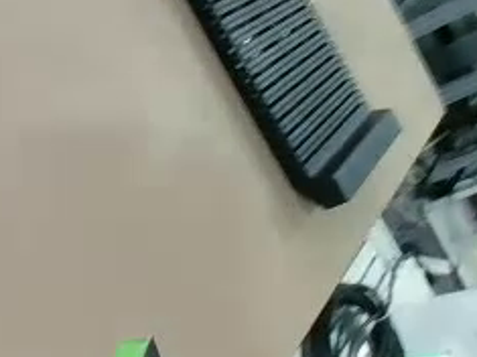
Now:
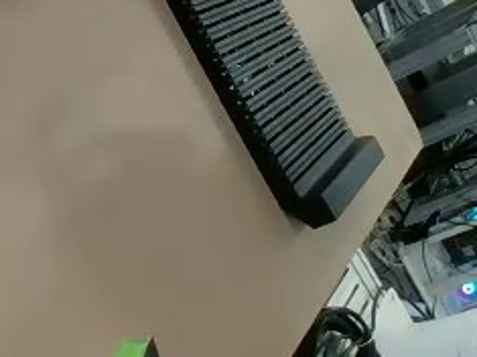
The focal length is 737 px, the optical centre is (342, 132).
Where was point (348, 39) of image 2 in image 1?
[366, 5]
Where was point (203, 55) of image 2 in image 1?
[210, 30]
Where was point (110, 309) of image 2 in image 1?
[108, 308]
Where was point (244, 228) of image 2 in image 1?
[252, 212]
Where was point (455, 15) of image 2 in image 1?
out of view
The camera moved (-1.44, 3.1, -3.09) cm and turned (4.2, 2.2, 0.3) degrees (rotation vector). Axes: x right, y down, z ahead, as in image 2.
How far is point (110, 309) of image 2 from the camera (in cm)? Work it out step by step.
In image 1: (108, 308)
Lens distortion: too large to triangulate
Estimated depth ≈ 48.8 cm
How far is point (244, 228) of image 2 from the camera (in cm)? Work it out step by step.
In image 1: (252, 212)
Lens distortion: small
Corrected for the turn = (252, 212) rotated by (-4.2, -2.2, -0.3) degrees = (223, 268)
Disparity in y = 268 - 228 = 40 px
Pixels from centre = 268 - 132 = 136 px
Depth = (focal length * move down - pixels from centre * move ahead) / disparity = (737 * 3.1 - 136 * (-3.09)) / 40 = (2284.7 - (-420.24)) / 40 = 2704.94 / 40 = 67.6 cm
